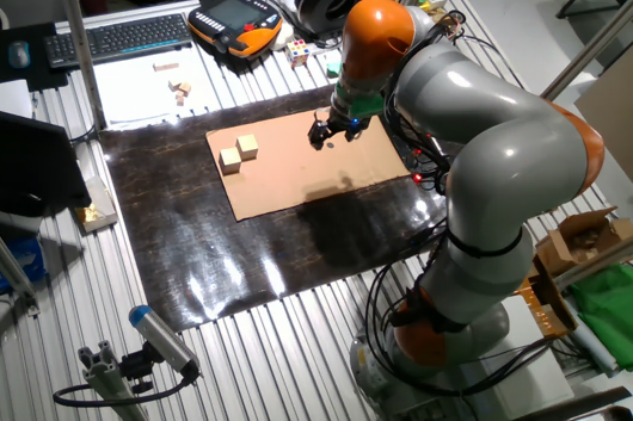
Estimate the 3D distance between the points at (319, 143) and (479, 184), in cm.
61.4
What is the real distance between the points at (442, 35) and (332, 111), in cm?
31.0
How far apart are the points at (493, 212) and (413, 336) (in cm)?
32.0
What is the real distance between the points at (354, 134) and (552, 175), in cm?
64.8
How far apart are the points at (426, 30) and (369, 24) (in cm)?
12.6
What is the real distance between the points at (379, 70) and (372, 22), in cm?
10.1
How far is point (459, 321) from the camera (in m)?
0.89
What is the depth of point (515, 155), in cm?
69.4
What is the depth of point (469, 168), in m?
0.72
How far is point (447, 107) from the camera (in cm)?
82.2
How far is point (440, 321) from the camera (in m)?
0.91
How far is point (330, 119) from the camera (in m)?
1.23
